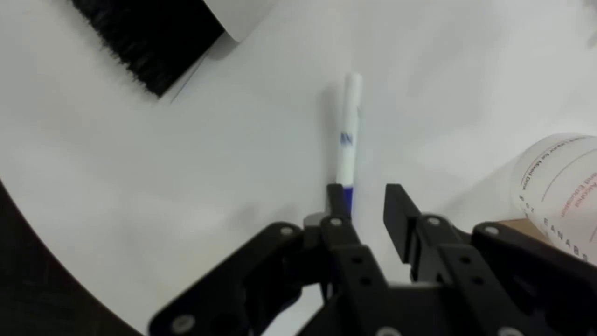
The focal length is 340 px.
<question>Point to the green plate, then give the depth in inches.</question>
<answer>I don't see a green plate.</answer>
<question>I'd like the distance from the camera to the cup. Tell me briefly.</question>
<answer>The distance between the lens and the cup is 7.7 inches.</answer>
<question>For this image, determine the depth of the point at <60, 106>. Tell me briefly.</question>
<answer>The camera is separated from the point at <60, 106> by 8.7 inches.</answer>
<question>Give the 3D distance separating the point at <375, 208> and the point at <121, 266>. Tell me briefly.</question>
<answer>Straight-line distance, the point at <375, 208> to the point at <121, 266>: 7.9 inches.</answer>
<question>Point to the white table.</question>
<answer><210, 149></answer>
